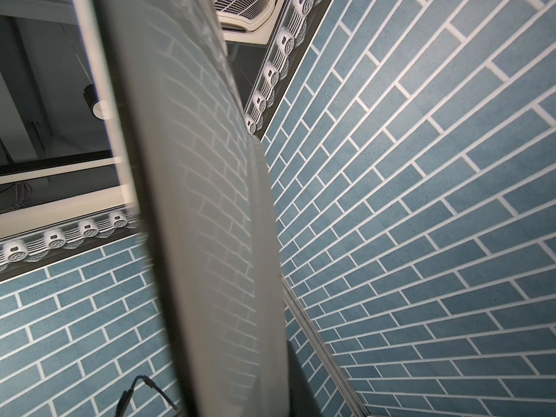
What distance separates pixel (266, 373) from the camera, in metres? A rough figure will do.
Approximately 0.07 m.
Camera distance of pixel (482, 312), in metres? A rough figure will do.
Around 0.47 m.
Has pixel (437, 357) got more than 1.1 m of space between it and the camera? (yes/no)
No
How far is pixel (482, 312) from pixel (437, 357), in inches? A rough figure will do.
Roughly 6 in in a straight line.
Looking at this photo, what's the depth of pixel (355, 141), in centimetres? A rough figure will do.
It's about 55 cm away.
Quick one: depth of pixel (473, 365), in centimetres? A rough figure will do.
Roughly 50 cm.
